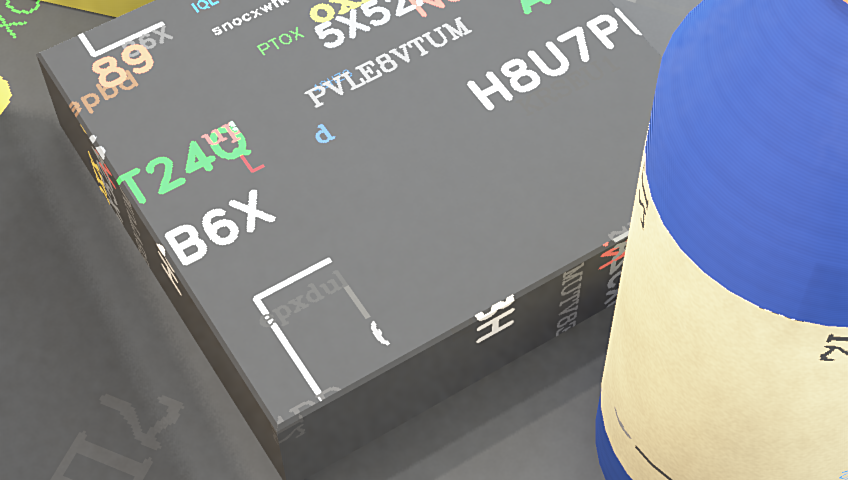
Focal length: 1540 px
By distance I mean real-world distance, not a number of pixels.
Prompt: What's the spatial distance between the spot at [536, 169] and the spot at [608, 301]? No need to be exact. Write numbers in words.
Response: Three centimetres

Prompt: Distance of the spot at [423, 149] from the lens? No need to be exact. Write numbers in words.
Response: Thirty-one centimetres

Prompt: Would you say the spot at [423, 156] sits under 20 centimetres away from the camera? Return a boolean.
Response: False

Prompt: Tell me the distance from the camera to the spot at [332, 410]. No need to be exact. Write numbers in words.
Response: Twenty-nine centimetres

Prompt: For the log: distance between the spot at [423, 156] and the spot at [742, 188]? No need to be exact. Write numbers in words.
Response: Twelve centimetres

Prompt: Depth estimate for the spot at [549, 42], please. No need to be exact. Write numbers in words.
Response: Thirty-three centimetres

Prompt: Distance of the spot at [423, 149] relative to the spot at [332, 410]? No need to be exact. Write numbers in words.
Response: Six centimetres

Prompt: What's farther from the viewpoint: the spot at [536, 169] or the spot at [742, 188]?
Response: The spot at [536, 169]

